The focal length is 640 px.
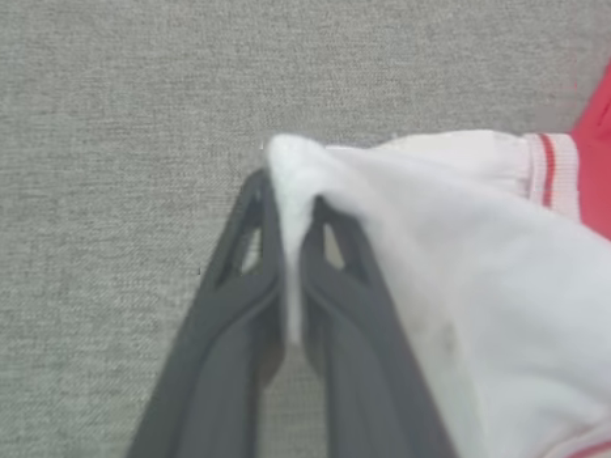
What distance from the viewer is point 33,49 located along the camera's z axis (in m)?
0.213

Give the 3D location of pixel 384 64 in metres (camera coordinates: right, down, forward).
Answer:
(0.028, -0.059, 0.224)

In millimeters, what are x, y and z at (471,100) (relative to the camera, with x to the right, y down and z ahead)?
(59, -46, 220)

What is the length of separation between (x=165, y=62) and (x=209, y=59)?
0.015 metres

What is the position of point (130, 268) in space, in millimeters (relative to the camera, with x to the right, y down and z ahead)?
(-48, 10, 180)

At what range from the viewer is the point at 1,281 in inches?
6.88

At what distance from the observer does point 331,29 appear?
23.1 cm

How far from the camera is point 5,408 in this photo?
0.162 m

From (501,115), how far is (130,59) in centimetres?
13.1

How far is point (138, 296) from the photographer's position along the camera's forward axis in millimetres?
177

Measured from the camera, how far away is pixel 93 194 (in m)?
0.189

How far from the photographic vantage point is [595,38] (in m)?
0.242

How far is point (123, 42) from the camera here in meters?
0.219

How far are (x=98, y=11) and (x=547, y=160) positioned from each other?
164mm

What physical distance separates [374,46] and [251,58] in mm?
46

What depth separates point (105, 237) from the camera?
0.183m
